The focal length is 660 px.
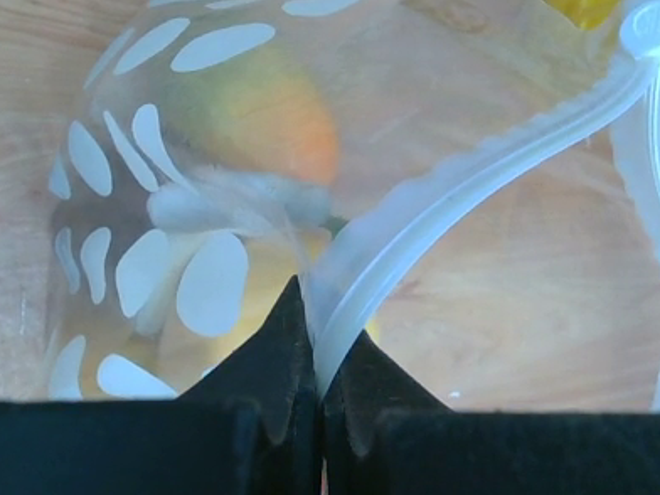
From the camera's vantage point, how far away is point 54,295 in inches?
12.56

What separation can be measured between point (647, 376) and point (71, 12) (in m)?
0.416

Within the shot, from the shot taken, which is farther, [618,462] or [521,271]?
[521,271]

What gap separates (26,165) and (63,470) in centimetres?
32.0

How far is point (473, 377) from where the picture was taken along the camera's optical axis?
1.321ft

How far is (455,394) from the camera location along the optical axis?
399 millimetres

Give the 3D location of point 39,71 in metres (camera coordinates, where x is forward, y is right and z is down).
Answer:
(0.316, -0.143, -0.087)

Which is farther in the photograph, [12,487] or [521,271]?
[521,271]

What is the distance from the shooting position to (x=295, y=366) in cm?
9.6

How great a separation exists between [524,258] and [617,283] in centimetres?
7.3

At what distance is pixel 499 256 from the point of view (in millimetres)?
403

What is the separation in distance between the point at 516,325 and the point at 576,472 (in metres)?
0.392

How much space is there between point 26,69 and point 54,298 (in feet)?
0.370

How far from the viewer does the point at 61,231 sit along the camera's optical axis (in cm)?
31.8

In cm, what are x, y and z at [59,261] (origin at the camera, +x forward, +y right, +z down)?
(31.8, -13.2, 0.7)

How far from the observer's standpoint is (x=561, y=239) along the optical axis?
0.416m

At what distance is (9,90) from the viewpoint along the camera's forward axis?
1.027ft

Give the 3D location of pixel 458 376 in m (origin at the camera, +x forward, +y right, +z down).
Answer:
(0.399, 0.077, 0.077)

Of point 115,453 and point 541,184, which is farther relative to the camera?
point 541,184

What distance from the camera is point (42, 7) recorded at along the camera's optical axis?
315 millimetres
